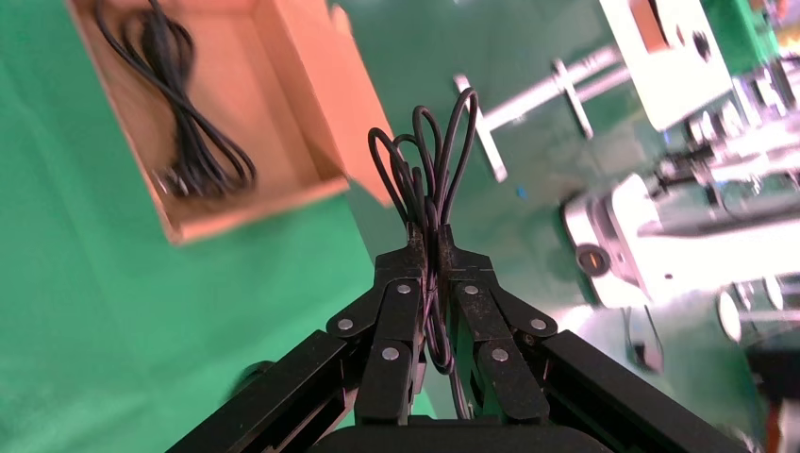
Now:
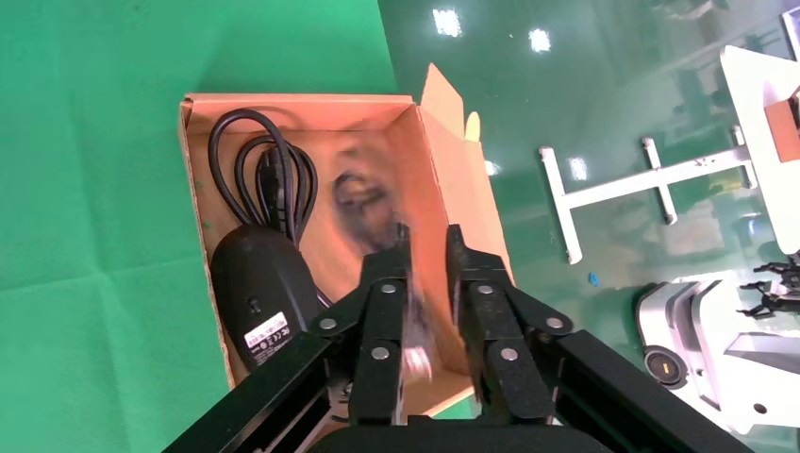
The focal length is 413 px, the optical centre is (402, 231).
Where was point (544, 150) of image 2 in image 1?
[458, 77]
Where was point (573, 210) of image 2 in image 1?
[493, 132]
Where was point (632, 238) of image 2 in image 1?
[551, 152]
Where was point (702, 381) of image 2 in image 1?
[623, 265]
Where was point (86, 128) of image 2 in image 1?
out of view
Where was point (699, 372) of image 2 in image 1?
[619, 257]
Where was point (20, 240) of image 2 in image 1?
out of view
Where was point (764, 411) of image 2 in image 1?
[671, 277]
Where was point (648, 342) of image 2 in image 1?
[577, 242]
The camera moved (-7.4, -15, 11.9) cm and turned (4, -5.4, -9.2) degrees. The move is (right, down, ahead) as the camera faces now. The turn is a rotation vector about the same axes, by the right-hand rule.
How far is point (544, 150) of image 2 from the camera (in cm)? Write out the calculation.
In image 1: (458, 77)
Lens distortion: small
Without the rotation = (458, 77) rotated by (-4, 5.4, 9.2) degrees = (518, 120)
Parallax in y = 120 - 150 = -30 px
Pixels from centre = 120 - 231 = -111 px
Depth = (focal length · move down - pixels from centre · move ahead) / parallax = (413 · (-15) - (-111) · 11.9) / (-30) = (-6195 - (-1320.9)) / (-30) = -4874.1 / (-30) = 162.5 cm
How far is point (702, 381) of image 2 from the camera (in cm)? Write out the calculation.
In image 1: (623, 265)
Lens distortion: small
Without the rotation = (623, 265) rotated by (-4, 5.4, 9.2) degrees = (667, 338)
Parallax in y = 338 - 381 = -43 px
Pixels from centre = 338 - 231 = 107 px
Depth = (focal length · move down - pixels from centre · move ahead) / parallax = (413 · (-15) - 107 · 11.9) / (-43) = (-6195 - 1273.3) / (-43) = -7468.3 / (-43) = 173.7 cm
